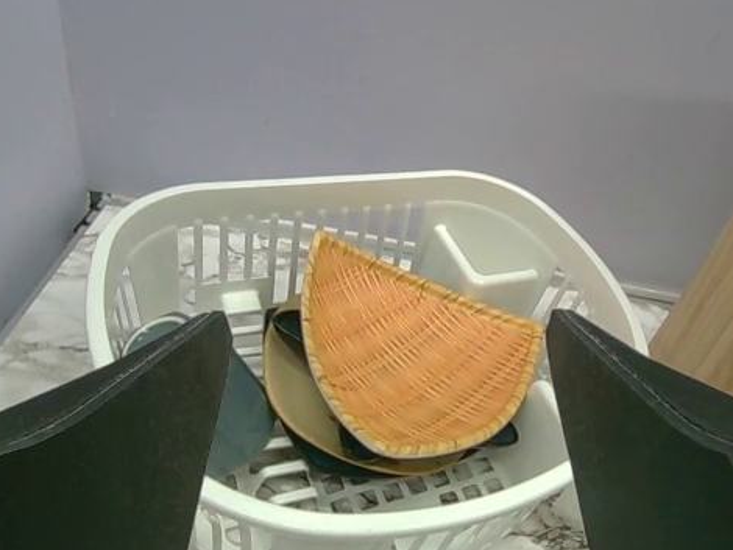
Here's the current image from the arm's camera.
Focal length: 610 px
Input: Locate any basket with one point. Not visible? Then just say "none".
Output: [378, 187]
